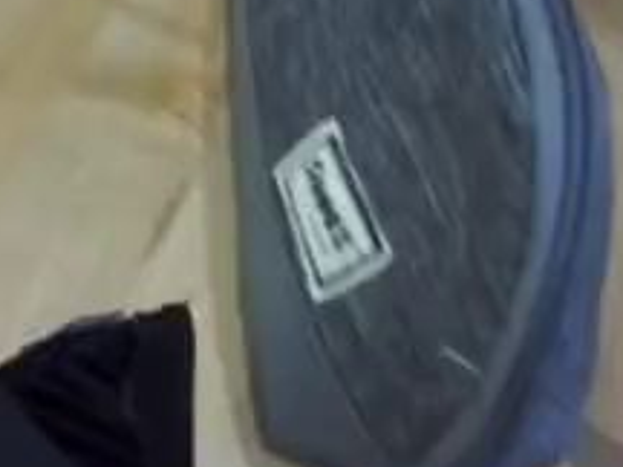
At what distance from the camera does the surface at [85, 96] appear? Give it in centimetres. 30 cm
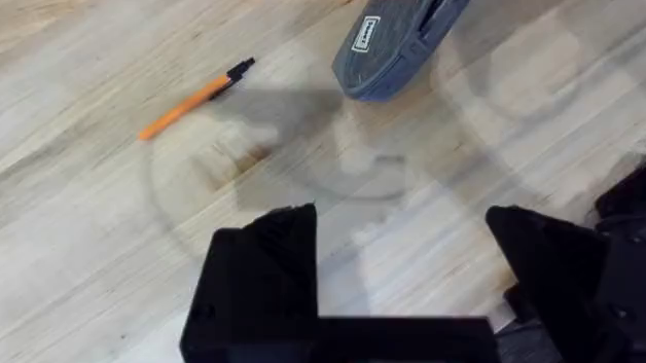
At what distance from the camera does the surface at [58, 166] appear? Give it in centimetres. 39 cm
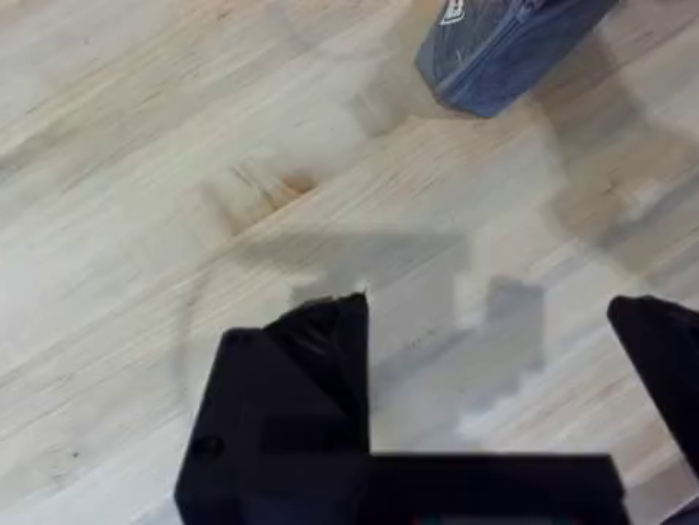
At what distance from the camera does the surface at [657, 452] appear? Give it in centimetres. 40 cm
